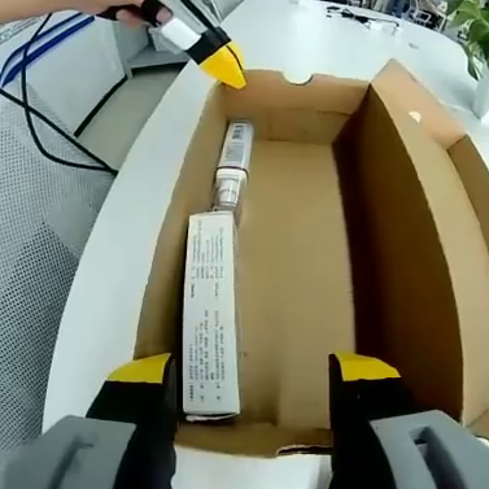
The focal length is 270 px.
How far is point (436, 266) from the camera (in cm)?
13.1
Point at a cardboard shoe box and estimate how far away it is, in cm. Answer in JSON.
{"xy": [379, 249], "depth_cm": 20.7}
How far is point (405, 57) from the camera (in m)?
0.53
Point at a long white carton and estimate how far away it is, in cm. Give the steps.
Location: (209, 317)
Edge pixels: (183, 316), (235, 315)
Apparent size = sqrt((235 - 183)**2 + (316 - 315)**2) = 52 px
True size ~ 2.7 cm
Distance from the camera = focal length * true size / apparent size = 270 * 2.7 / 52 = 14.0 cm
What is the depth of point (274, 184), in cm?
26.2
